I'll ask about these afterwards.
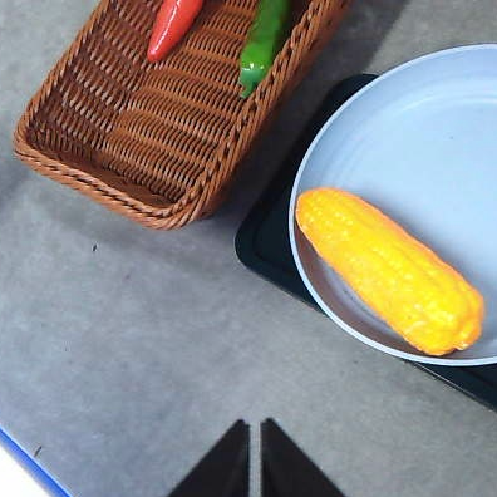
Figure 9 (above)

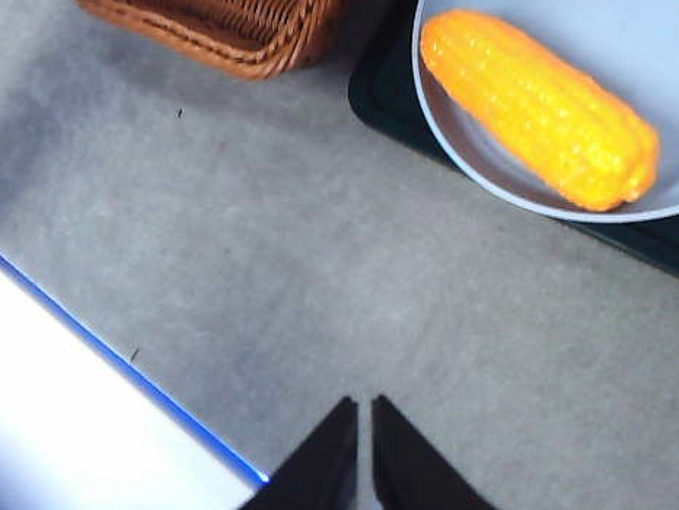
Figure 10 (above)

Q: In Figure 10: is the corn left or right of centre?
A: right
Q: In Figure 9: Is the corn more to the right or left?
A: right
